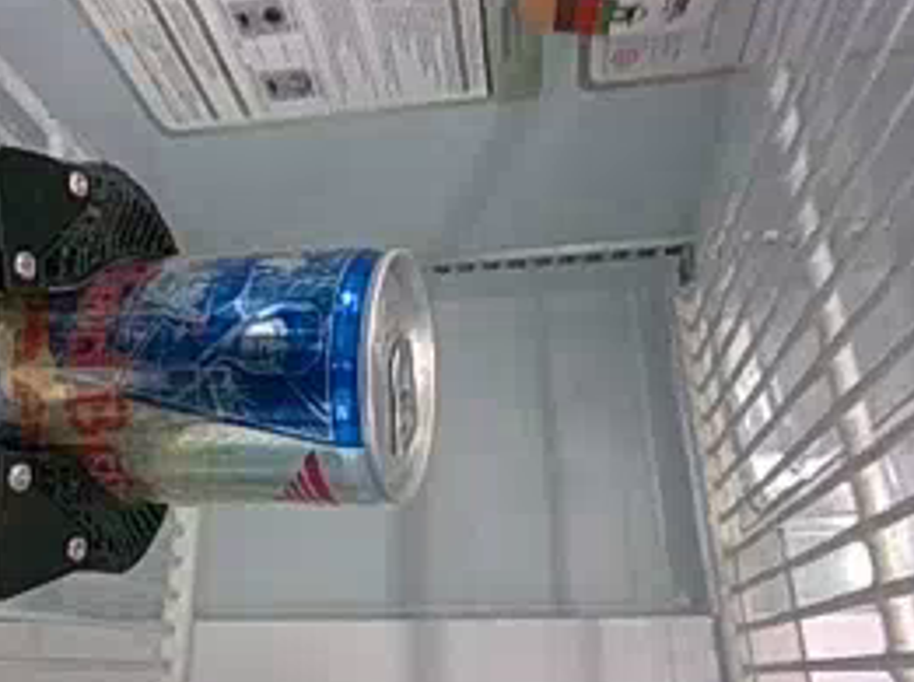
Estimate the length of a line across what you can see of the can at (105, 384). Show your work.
Actual span: about 4.4 cm
Endpoints: (105, 271), (105, 484)
Span in the image = 484 - 271 = 213 px
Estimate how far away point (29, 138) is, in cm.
30.0
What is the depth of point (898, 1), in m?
0.176
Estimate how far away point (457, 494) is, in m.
0.423
